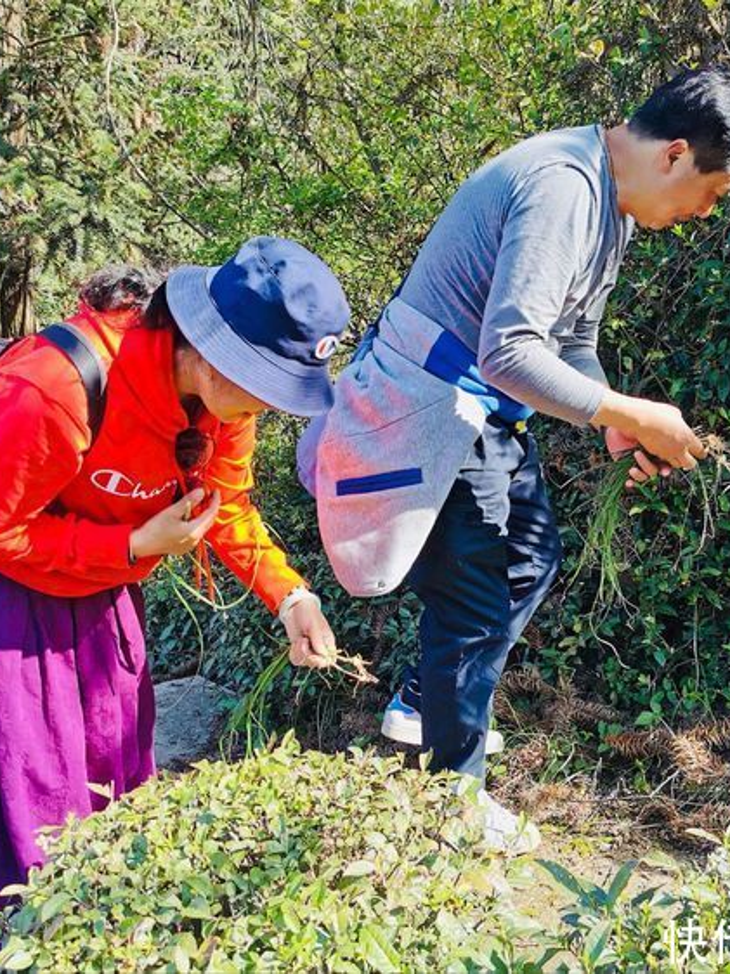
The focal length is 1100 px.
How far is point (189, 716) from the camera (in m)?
3.95
